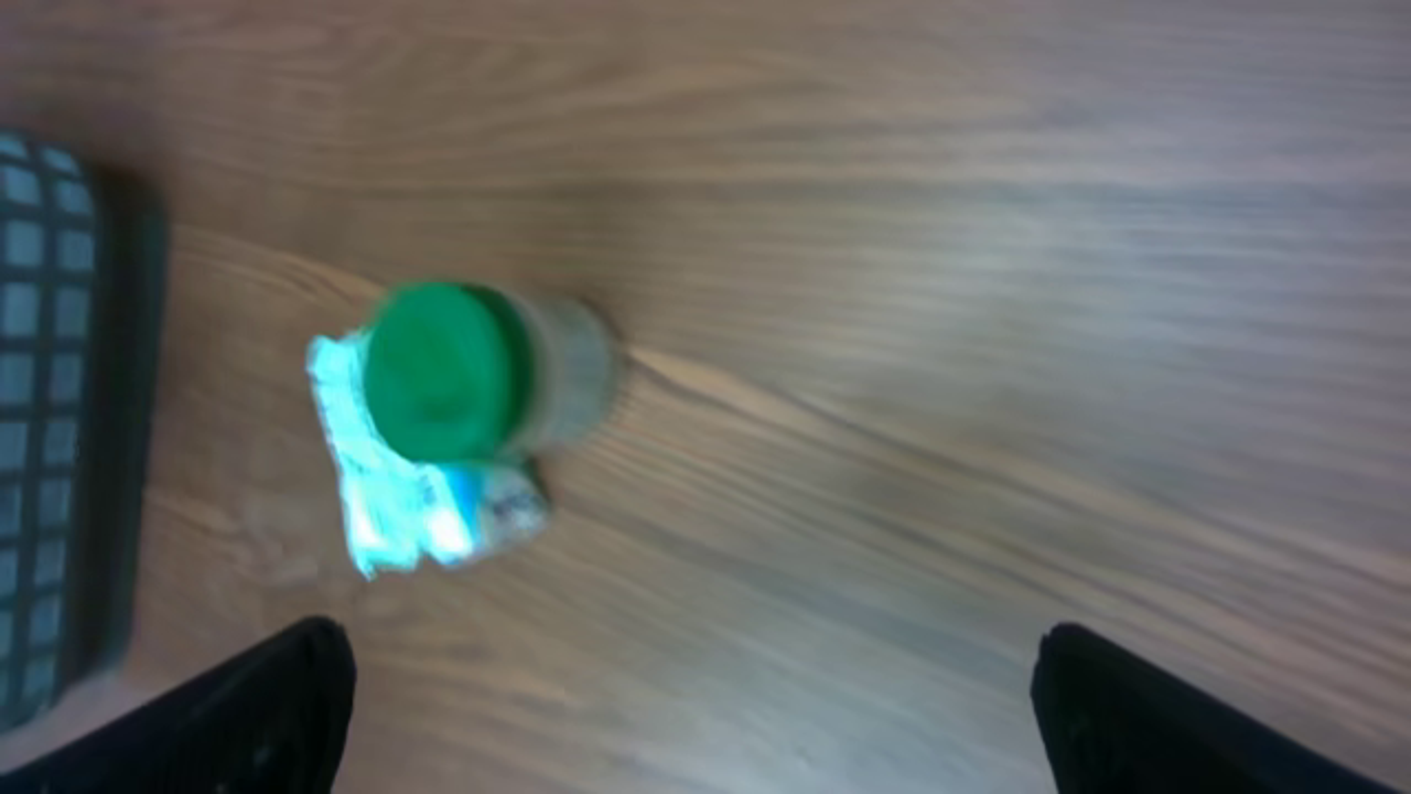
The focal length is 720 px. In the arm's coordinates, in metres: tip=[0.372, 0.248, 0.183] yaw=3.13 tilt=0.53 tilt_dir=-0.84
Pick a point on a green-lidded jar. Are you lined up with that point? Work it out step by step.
Green-lidded jar: at (492, 360)
Where the gripper would land: (885, 468)
Error right in the image ~ -0.117 m
Error up in the image ~ 0.040 m
Image right, in the arm's axes = (cos(yaw), sin(yaw)) = (cos(3.13), sin(3.13)) = (-1.000, 0.012)
Image up, in the arm's axes = (-sin(yaw), cos(yaw)) = (-0.012, -1.000)
Move = error right * image right + error up * image up = -0.117 * (-1.000, 0.012) + 0.040 * (-0.012, -1.000) = (0.117, -0.041) m
Goal = tip + move = (0.372, 0.248) + (0.117, -0.041) = (0.489, 0.207) m
Distance to move = sqrt(0.117**2 + (-0.041)**2) = 0.124 m
Lined up (within 0.02 m)? 0.124 >= 0.02, so no
